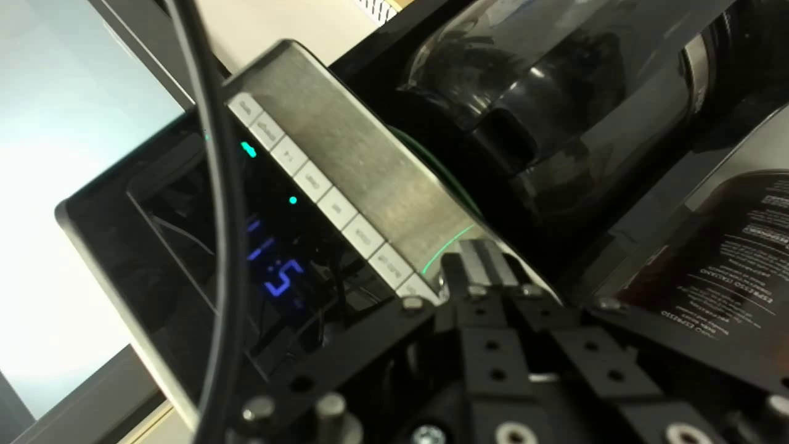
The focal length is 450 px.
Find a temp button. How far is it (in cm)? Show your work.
Position in the image: (387, 263)
Endpoints: (376, 251), (404, 281)
Apparent span = sqrt((404 - 376)**2 + (281 - 251)**2) = 41 px
True span ~ 1.6 cm
Distance = focal length * true span / apparent span = 450 * 1.6 / 41 = 17.6 cm
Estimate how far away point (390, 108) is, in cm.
25.4
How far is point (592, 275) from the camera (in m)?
0.224
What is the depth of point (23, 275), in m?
0.642
